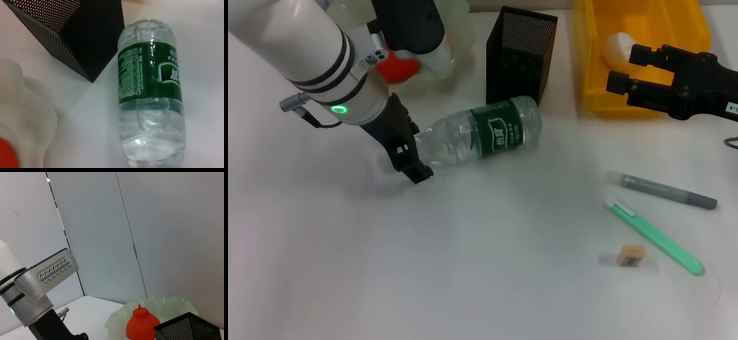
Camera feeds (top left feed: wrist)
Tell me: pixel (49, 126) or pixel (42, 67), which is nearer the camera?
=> It's pixel (49, 126).
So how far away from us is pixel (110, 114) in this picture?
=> 23.9 cm, roughly.
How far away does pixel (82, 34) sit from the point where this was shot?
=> Close to 18.0 cm.
